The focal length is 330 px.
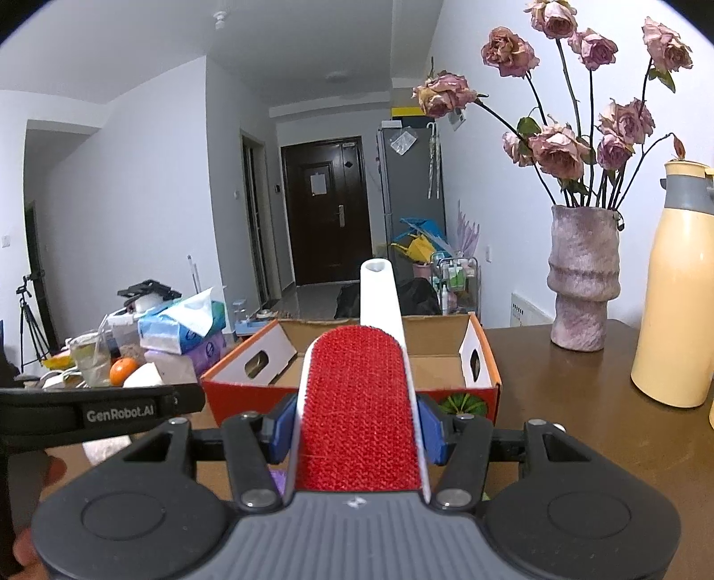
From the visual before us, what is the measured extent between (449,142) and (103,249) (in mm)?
3360

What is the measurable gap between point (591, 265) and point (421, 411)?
462mm

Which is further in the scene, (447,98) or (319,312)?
(319,312)

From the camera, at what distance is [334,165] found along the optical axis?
4340 mm

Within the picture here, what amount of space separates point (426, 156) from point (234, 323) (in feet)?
7.574

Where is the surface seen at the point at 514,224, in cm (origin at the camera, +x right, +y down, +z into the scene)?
(71.4, -45.0, 135.4)

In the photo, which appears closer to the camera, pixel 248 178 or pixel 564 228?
pixel 564 228

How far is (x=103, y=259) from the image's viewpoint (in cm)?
258.7

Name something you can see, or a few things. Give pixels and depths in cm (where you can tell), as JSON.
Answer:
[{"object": "lint brush", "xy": [359, 402], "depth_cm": 12.4}, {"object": "vase", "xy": [583, 286], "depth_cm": 43.2}, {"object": "yellow flask", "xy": [678, 290]}, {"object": "box", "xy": [446, 393], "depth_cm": 29.9}]

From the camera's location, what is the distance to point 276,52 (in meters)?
2.344

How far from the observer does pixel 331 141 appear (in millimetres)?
4211

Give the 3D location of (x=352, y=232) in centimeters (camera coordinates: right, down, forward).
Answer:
(-8.6, -129.4, 464.4)

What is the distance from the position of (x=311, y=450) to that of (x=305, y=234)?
4817mm

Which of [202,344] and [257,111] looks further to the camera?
[257,111]

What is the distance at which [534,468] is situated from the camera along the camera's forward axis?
6.3 centimetres

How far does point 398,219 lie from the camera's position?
2.877 meters

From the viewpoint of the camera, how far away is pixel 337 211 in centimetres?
455.8

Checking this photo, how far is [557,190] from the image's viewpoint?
35.97 inches
